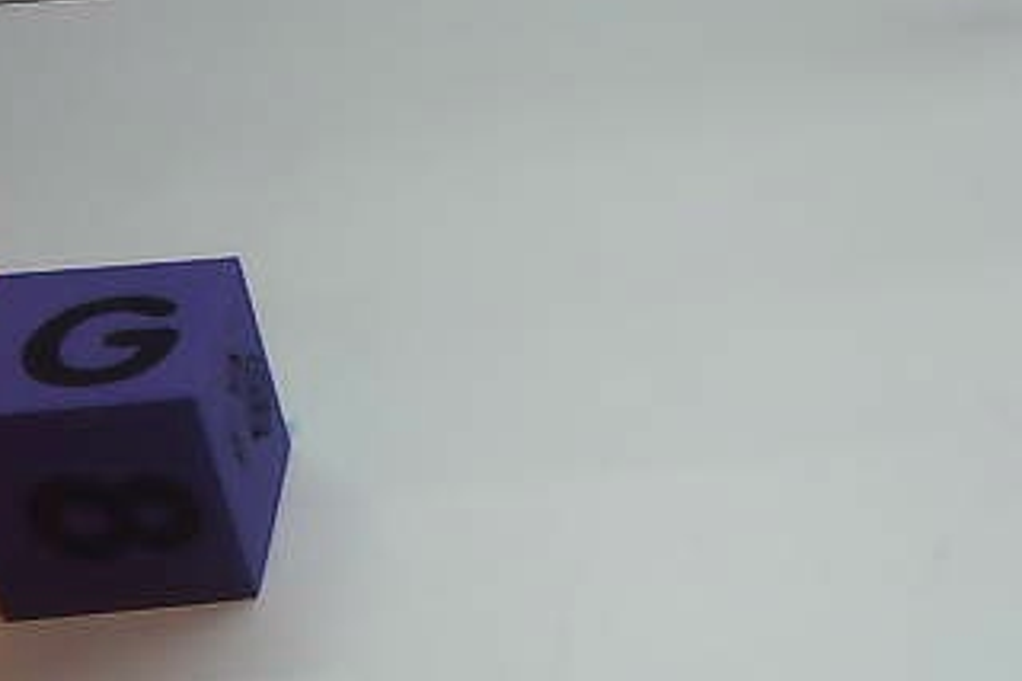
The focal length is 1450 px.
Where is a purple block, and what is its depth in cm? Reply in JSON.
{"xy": [97, 420], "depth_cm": 26.6}
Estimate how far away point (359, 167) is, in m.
0.442
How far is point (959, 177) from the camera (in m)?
0.423
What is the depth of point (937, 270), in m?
0.384
